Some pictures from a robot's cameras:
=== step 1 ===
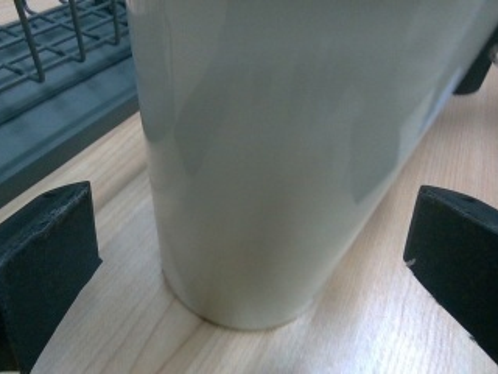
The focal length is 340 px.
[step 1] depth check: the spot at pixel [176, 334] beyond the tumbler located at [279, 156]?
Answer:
yep
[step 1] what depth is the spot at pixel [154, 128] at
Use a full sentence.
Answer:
The range from the camera to the spot at pixel [154, 128] is 88mm.
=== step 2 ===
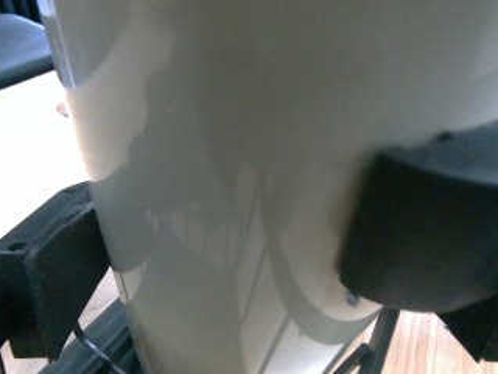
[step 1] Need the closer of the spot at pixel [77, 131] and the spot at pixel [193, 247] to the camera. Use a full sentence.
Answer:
Of the spot at pixel [77, 131] and the spot at pixel [193, 247], the lower depth value goes to the spot at pixel [193, 247].
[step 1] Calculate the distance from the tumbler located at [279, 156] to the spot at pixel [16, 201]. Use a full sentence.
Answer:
From the tumbler located at [279, 156] to the spot at pixel [16, 201] it is 153mm.
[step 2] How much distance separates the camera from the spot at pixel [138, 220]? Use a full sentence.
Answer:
From the look of it, the spot at pixel [138, 220] is 61mm from the camera.
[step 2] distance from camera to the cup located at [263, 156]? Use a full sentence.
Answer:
The estimated depth of the cup located at [263, 156] from the camera is 47mm.
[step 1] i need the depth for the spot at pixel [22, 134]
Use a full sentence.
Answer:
The camera is separated from the spot at pixel [22, 134] by 170mm.
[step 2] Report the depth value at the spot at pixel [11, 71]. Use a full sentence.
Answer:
Measured from the camera, the spot at pixel [11, 71] is 705mm away.
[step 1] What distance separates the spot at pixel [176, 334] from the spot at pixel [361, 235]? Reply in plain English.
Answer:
Straight-line distance, the spot at pixel [176, 334] to the spot at pixel [361, 235]: 105mm.
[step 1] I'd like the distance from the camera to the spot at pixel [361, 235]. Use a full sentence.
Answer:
Relative to the camera, the spot at pixel [361, 235] sits at a depth of 181mm.
